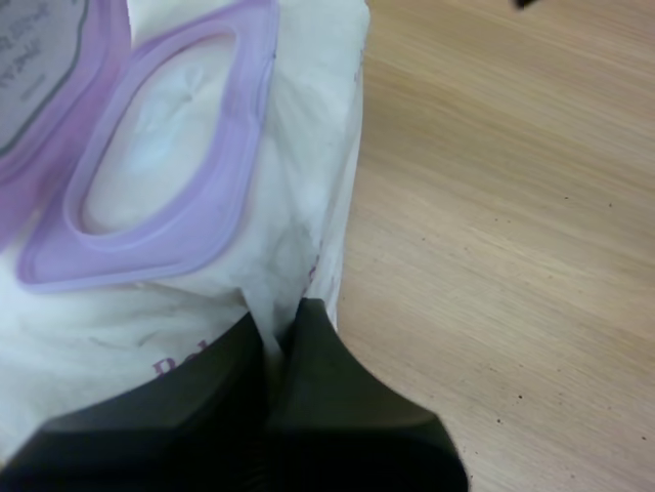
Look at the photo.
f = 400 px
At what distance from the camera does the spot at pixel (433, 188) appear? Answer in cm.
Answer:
20.4 cm
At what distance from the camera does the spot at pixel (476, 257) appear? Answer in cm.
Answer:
18.9 cm
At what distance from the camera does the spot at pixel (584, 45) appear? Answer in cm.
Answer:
27.1 cm
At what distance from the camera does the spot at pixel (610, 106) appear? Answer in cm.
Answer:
24.6 cm
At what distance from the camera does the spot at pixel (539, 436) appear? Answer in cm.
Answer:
15.6 cm
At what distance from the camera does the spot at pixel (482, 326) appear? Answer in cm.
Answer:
17.4 cm
